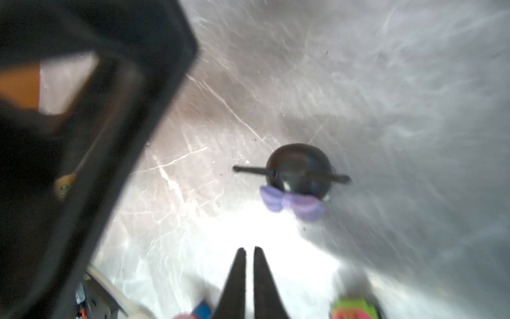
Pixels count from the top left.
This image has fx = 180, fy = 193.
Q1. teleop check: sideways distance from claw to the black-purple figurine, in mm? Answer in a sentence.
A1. I need to move sideways to line up with the black-purple figurine, and the move is 25 mm right.

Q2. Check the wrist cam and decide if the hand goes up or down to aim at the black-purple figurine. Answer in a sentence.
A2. To line up on the black-purple figurine, the camera view shows the gripper should go up.

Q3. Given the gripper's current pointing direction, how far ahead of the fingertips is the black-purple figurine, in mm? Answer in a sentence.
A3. Along the gripper's pointing direction, the black-purple figurine lies ahead of the fingertips by 18 mm.

